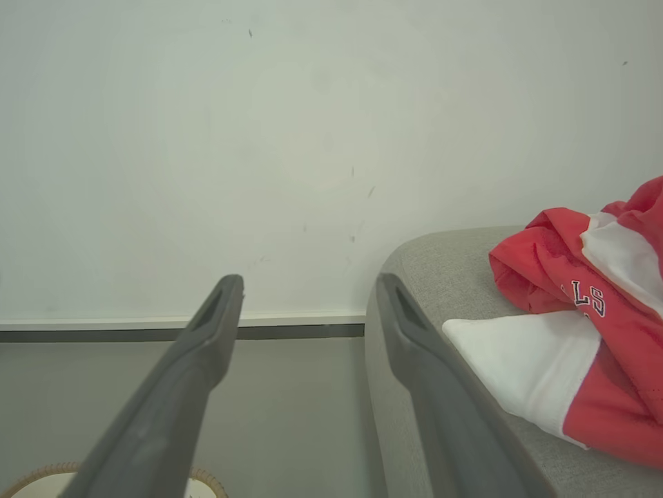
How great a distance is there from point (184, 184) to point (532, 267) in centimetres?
55.2

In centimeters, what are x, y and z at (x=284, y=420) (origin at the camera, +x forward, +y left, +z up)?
(60.3, 8.9, -32.1)

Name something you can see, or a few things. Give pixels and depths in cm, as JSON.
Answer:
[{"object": "seat", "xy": [431, 263], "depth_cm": 42.1}, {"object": "clothing", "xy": [624, 325], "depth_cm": 20.8}]

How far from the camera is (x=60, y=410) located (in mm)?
623

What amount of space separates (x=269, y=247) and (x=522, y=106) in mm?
491

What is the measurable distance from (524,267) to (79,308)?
88.7 cm

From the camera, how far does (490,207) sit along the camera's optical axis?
62.6 cm

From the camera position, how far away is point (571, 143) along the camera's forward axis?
22.49 inches

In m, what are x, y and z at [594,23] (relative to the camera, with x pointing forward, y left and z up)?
(0.488, -0.374, 0.321)

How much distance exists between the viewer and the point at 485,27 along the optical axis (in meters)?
0.494

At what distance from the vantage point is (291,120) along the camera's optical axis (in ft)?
1.812

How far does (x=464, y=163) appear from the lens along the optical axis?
58.8 centimetres

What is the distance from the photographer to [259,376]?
27.19 inches

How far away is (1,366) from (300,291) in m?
0.743

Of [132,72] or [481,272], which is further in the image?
[132,72]

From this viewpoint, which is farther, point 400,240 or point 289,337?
point 289,337

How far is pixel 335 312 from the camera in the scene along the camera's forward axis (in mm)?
742

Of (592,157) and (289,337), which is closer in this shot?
(592,157)
